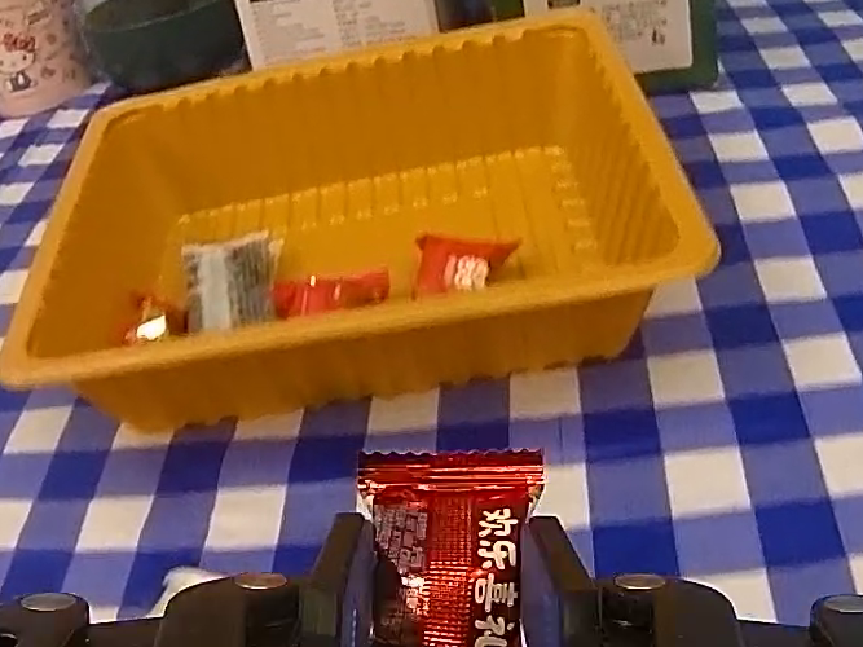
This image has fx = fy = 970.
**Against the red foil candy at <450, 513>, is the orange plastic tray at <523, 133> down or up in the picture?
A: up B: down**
A: up

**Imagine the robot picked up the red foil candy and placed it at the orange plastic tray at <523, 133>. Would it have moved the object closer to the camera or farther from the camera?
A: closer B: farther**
B: farther

